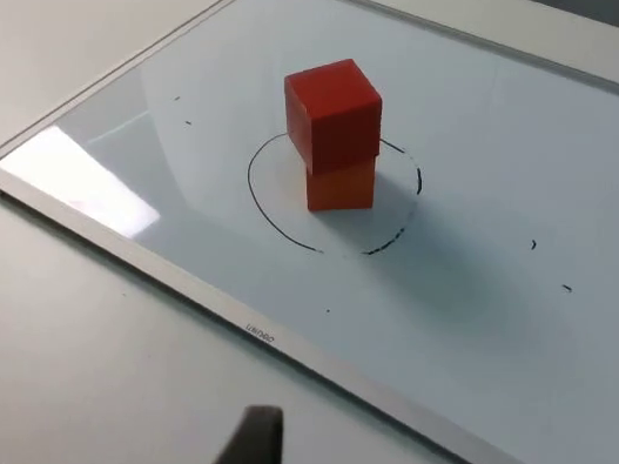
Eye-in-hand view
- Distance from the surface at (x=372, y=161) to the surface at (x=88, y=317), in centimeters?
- Around 22 cm.
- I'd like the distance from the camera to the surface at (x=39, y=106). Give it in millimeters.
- 643 mm.
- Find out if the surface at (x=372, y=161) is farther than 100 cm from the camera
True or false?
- false
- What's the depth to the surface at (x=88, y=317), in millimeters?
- Looks like 480 mm.
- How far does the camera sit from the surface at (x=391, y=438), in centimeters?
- That's 41 cm.
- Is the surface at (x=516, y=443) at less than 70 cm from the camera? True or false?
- true
